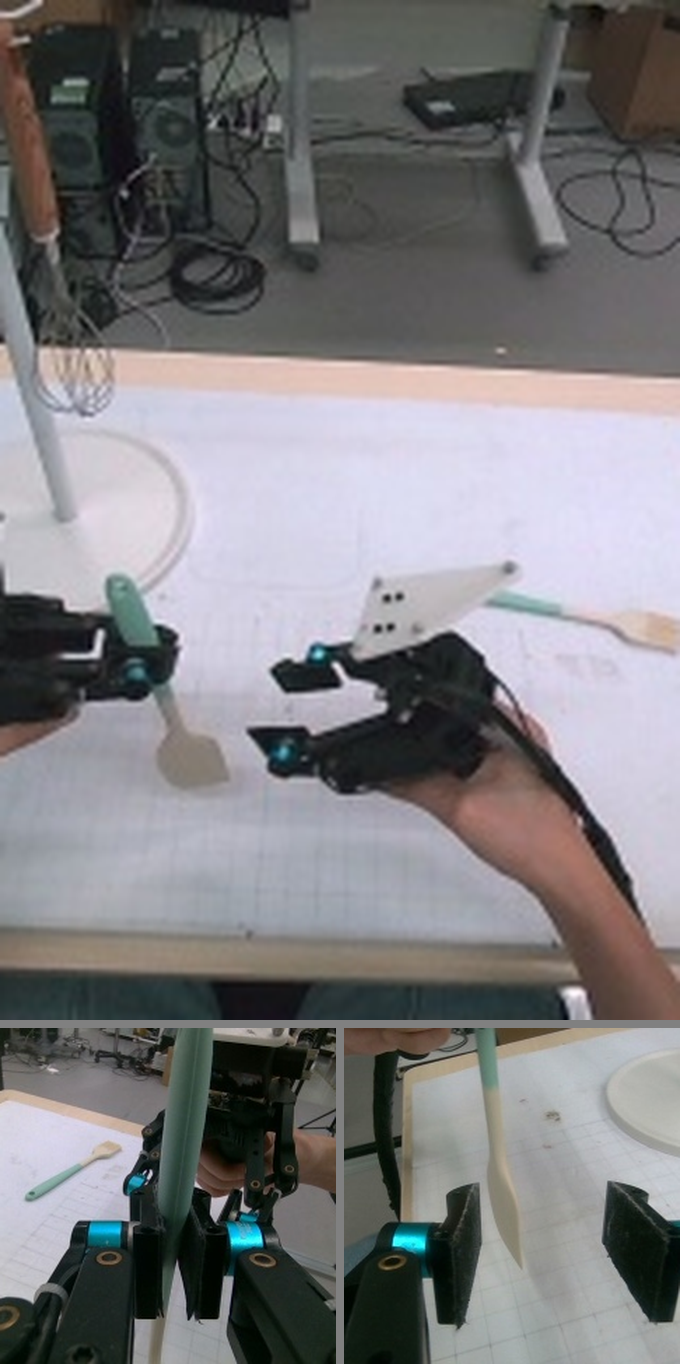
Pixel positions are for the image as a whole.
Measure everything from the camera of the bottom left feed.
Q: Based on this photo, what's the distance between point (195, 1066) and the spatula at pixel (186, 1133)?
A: ~0.016 metres.
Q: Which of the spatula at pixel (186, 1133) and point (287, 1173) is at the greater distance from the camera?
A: Point (287, 1173).
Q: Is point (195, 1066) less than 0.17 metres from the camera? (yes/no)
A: Yes.
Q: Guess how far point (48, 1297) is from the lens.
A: ~0.061 metres.
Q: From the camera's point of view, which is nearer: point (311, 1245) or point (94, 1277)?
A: Point (94, 1277).
